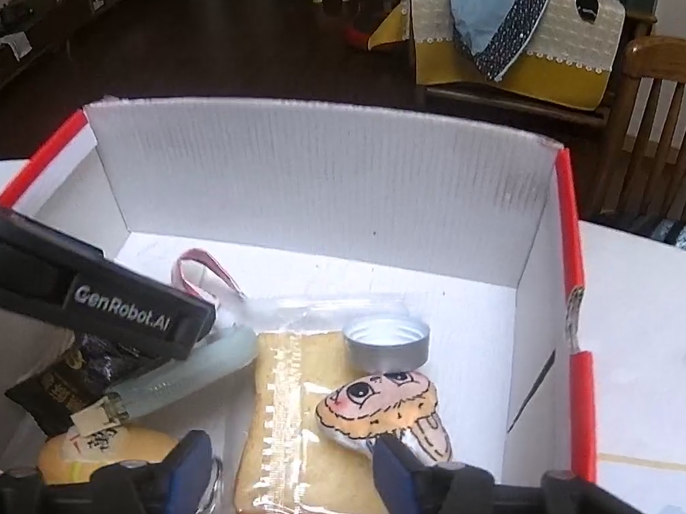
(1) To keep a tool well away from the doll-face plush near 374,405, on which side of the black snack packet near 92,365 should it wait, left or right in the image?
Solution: Left.
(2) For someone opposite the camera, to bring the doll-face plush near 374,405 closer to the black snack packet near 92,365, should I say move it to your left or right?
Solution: Right.
